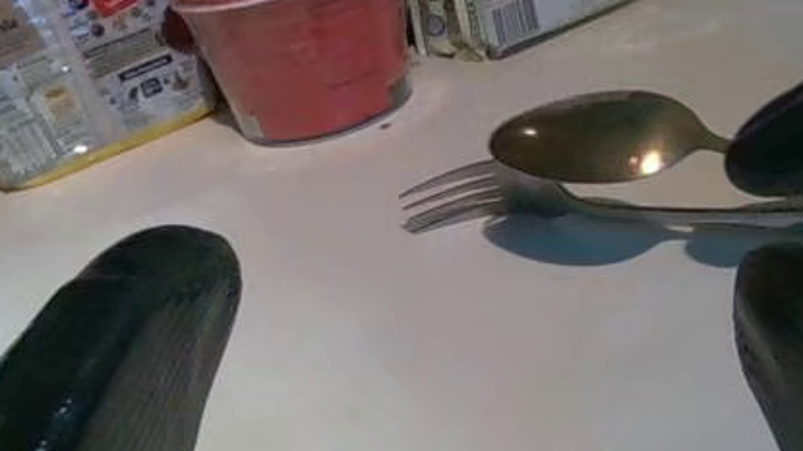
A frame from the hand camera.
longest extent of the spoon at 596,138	3 inches
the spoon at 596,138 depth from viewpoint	9 inches
